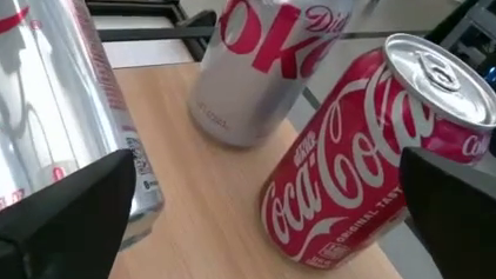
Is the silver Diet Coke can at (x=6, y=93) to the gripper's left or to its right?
Left.
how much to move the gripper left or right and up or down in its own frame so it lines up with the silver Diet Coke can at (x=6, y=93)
7.5 cm to the left, then 2.1 cm up.
